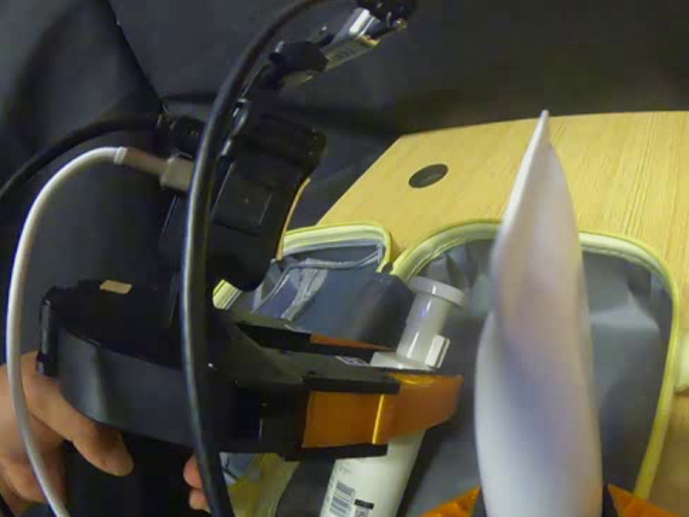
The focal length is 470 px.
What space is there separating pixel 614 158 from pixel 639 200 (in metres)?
0.081

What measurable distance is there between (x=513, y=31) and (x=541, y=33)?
0.100 ft

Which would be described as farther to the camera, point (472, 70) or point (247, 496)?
point (472, 70)

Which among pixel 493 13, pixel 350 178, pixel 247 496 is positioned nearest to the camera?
pixel 247 496

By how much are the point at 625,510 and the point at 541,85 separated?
483mm

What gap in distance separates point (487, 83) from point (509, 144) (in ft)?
0.292

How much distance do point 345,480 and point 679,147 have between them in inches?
16.82

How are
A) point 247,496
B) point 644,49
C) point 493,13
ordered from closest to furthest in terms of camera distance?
point 247,496, point 644,49, point 493,13

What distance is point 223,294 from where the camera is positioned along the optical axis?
0.412m

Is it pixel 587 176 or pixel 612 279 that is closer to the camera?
pixel 612 279

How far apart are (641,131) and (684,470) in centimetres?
38.7

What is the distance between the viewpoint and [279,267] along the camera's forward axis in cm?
42.2

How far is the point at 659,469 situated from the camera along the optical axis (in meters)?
0.168

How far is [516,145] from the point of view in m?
0.472

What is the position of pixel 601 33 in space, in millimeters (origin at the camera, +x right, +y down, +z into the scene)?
(219, -260, 343)

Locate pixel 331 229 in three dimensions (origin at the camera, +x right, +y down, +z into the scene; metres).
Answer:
(-0.012, -0.027, 0.382)

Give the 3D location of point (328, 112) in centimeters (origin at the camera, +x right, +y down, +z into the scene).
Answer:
(-3.7, -23.4, 63.5)

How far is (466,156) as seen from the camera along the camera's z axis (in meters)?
0.504

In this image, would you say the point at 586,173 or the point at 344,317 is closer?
the point at 344,317

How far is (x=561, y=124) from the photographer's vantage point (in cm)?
46.3

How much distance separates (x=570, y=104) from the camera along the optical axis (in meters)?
0.441

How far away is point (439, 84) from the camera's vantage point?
51.4cm

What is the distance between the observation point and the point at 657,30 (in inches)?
11.98
